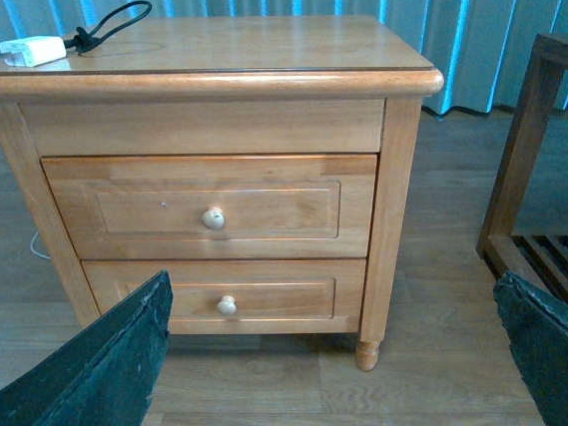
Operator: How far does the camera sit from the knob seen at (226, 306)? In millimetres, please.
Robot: 537mm.
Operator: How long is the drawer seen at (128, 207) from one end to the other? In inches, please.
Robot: Best guess, 14.6in.
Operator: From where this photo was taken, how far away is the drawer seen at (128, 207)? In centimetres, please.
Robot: Close to 46.8cm.
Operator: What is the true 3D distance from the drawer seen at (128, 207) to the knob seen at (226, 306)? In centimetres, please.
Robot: Close to 18.6cm.
